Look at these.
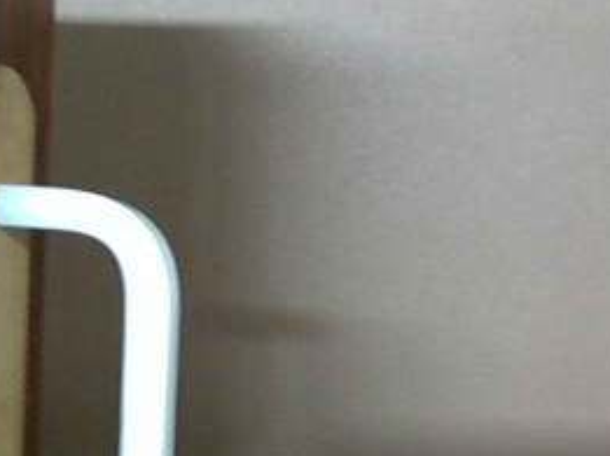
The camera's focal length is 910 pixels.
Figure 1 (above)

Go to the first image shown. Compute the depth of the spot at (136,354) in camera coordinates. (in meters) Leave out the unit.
0.152

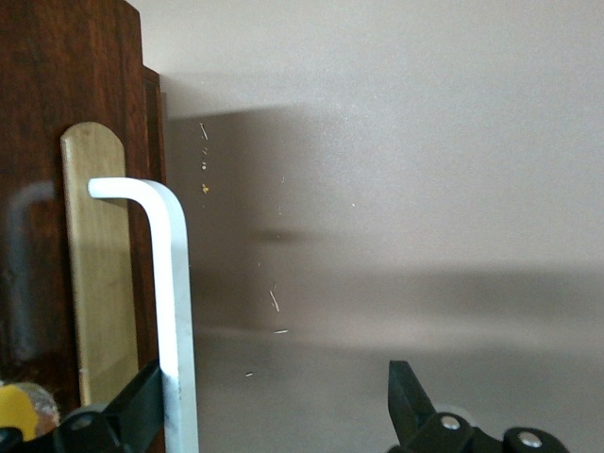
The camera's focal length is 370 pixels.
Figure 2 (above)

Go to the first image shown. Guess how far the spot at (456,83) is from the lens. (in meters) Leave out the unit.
0.294

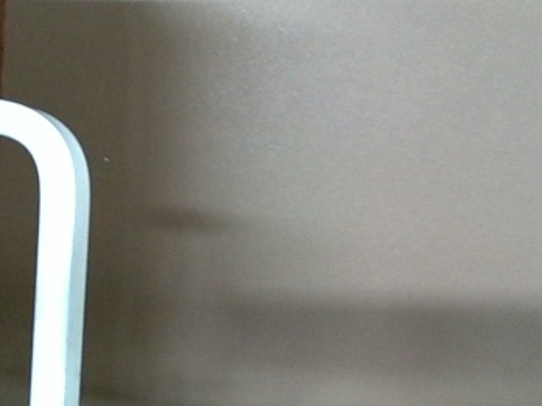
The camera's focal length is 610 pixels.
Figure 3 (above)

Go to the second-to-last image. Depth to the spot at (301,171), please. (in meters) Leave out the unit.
0.268

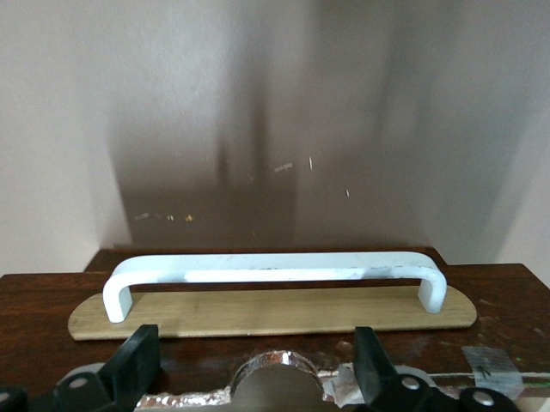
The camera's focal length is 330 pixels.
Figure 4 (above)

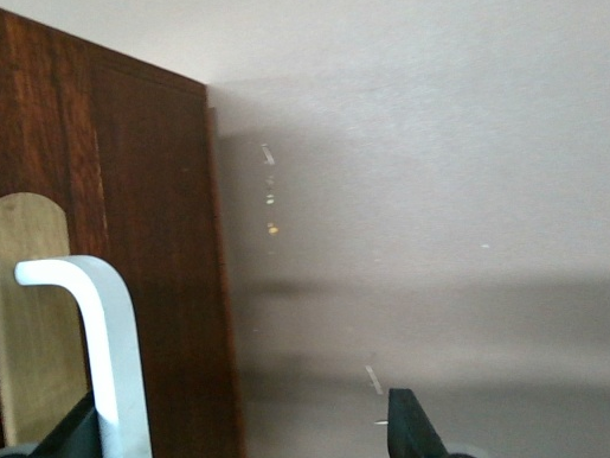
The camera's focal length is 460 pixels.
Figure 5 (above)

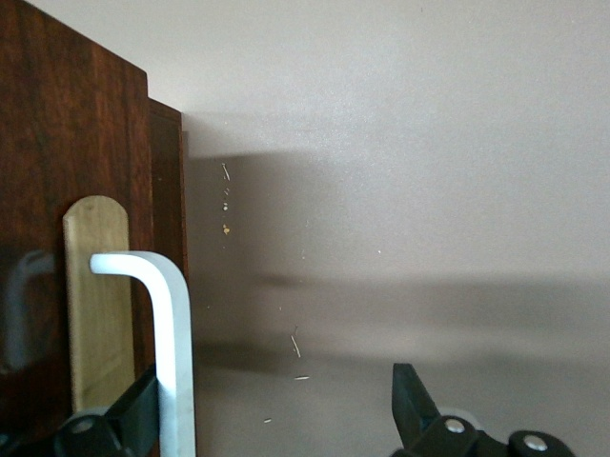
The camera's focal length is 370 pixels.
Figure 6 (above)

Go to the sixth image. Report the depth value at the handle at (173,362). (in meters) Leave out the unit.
0.131

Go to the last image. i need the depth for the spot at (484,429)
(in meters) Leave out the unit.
0.248

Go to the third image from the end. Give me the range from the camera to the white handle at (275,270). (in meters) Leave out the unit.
0.163

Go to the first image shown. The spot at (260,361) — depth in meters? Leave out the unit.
0.301

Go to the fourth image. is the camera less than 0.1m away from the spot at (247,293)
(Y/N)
N

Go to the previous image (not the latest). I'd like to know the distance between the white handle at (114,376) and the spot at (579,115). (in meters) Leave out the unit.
0.221

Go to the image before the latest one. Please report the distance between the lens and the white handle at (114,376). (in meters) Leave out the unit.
0.127

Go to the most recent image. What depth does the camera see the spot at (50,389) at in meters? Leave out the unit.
0.130

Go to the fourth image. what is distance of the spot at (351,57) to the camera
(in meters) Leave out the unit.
0.257

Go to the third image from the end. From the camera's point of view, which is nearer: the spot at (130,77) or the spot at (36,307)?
spot at (36,307)

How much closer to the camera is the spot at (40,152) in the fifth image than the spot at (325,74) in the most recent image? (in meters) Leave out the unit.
0.097

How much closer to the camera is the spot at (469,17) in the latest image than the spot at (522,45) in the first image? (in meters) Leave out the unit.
0.058

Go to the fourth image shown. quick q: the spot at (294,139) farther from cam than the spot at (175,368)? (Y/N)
Y

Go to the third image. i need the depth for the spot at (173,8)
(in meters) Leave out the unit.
0.265

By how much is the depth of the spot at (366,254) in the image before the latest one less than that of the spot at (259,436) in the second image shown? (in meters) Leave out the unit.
0.042

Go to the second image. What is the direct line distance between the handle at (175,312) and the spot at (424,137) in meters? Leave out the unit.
0.193

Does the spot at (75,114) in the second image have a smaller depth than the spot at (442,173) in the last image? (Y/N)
Y

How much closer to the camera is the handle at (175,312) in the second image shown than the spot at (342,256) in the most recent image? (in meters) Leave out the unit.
0.133

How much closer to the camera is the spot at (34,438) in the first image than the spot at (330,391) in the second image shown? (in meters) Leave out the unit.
0.098

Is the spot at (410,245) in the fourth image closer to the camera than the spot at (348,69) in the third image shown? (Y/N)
N

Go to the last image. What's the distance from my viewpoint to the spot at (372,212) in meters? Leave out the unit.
0.258

